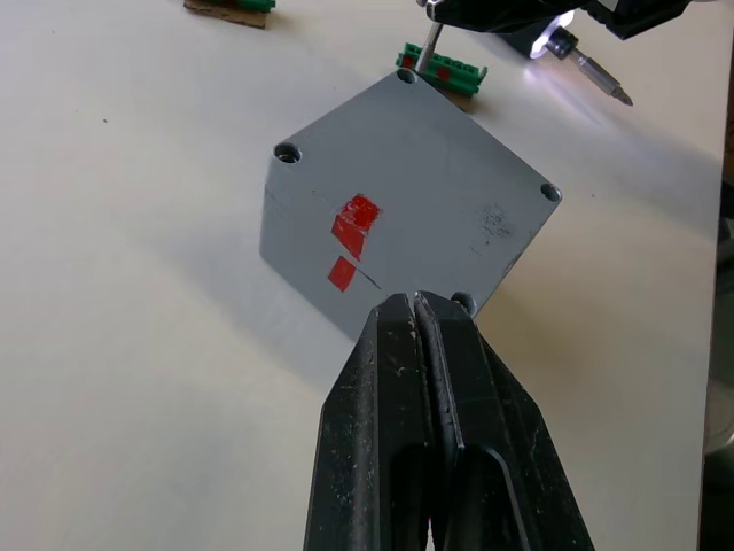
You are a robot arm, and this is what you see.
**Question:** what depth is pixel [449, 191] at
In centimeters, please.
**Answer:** 14.6 centimeters

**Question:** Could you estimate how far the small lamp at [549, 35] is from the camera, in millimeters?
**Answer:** 282 millimeters

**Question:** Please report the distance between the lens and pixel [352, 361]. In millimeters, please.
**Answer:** 74 millimeters

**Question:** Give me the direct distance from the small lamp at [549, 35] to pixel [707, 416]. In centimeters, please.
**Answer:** 23.4 centimeters

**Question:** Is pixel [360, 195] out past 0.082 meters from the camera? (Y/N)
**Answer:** Y

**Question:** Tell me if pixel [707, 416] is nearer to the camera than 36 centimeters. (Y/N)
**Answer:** Y

